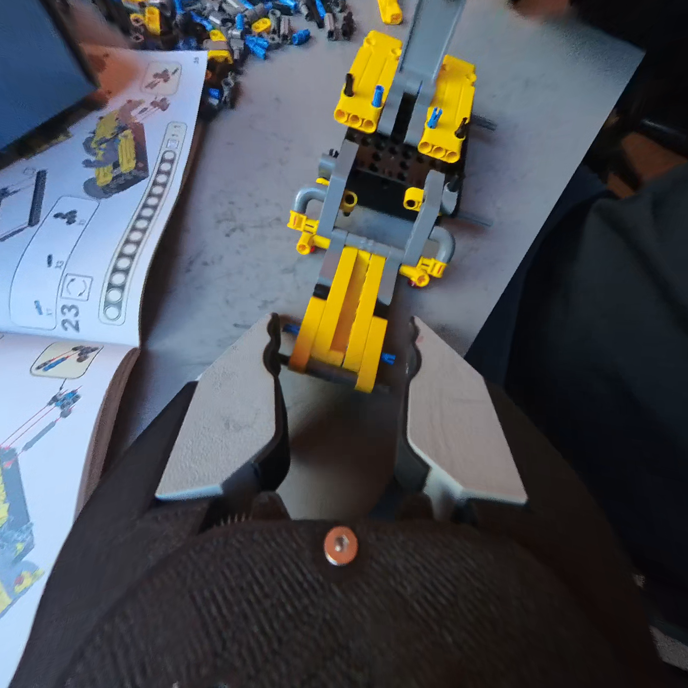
Of point (554, 134) and point (132, 81), the camera is closer to point (132, 81).
The distance between the lens and point (587, 364) is 20.9 cm.
The z-distance from the camera to point (103, 300) is 13.2 cm.
Of point (492, 369) and point (658, 404), the more distant from the viewpoint is point (492, 369).
Point (222, 274) has a depth from the camera of 15.6 cm.
